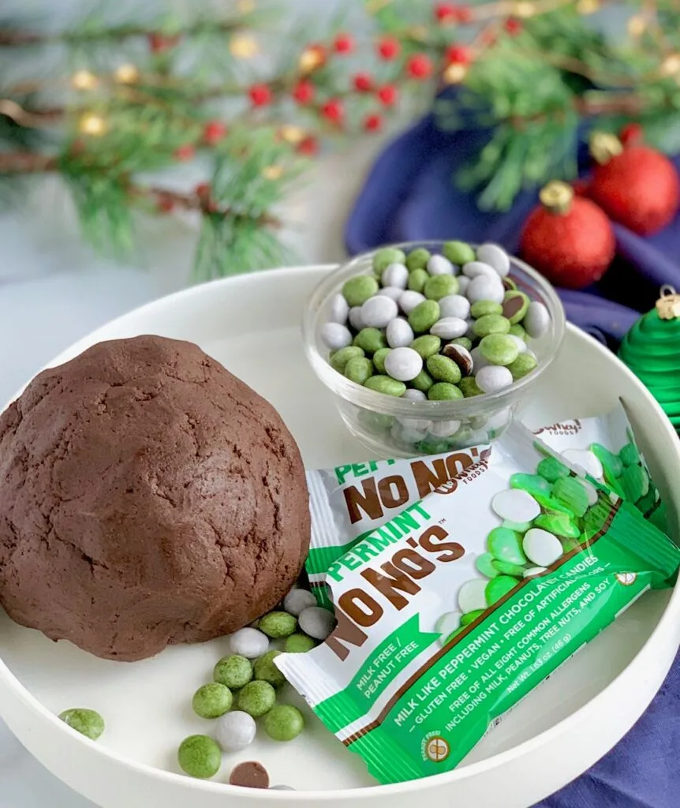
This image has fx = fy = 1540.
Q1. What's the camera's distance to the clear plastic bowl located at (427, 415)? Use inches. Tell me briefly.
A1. The distance between the lens and the clear plastic bowl located at (427, 415) is 21.3in.

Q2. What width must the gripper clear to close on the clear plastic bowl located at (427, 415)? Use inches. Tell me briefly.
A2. For the clear plastic bowl located at (427, 415), the width is 3.1in.

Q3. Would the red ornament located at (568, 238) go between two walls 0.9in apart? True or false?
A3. false

